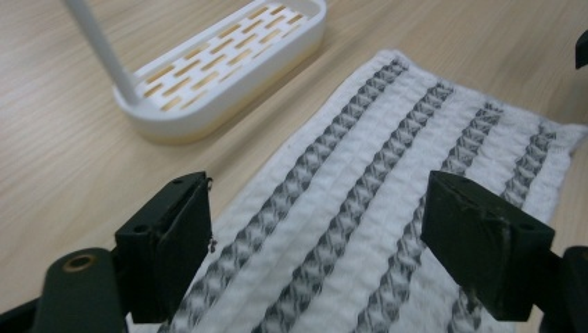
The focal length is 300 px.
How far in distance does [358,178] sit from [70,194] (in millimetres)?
161

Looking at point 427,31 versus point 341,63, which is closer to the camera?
point 341,63

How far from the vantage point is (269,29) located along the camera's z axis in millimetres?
222

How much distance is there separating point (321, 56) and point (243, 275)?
0.168 m

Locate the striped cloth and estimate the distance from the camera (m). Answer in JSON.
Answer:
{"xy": [375, 201], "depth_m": 0.166}

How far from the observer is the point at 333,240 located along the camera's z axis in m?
0.154

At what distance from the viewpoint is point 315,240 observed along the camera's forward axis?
0.154 metres

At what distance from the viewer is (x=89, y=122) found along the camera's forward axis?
189 mm

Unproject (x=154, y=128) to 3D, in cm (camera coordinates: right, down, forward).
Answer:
(-7.8, -2.1, 16.9)

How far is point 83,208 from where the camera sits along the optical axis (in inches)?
6.26

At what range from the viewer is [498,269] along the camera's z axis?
6.7 centimetres

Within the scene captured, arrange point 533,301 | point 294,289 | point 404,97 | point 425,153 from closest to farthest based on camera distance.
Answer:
point 533,301 → point 294,289 → point 425,153 → point 404,97

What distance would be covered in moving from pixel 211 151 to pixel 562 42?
0.303 meters

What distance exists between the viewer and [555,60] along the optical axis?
24.1cm

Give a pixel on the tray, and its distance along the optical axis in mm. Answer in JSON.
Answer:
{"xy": [208, 118], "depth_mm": 172}

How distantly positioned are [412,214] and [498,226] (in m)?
0.098

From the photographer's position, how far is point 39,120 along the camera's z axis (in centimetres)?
18.9

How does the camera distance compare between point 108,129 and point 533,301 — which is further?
point 108,129

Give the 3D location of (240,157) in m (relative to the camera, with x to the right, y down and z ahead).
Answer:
(-0.031, -0.005, 0.179)
